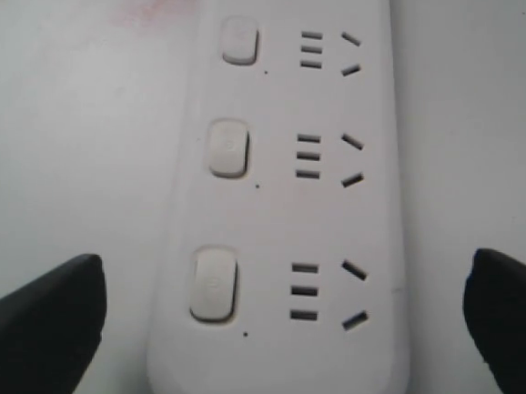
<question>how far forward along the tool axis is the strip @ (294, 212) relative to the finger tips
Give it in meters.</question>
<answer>0.018</answer>
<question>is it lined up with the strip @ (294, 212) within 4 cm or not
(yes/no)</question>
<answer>Yes.</answer>
